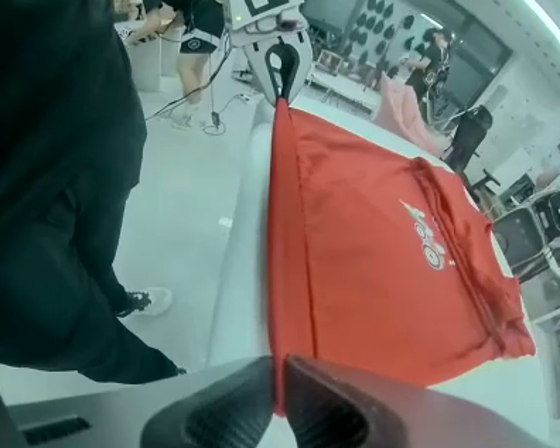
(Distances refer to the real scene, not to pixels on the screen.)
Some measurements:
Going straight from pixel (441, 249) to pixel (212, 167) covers 141.2 cm.
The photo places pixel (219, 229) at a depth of 112.9 cm.
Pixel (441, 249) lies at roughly 27.3 cm from the camera.
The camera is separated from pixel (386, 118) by 154.1 cm.
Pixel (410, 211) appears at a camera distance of 30.4 cm.
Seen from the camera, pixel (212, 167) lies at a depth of 142.4 cm.
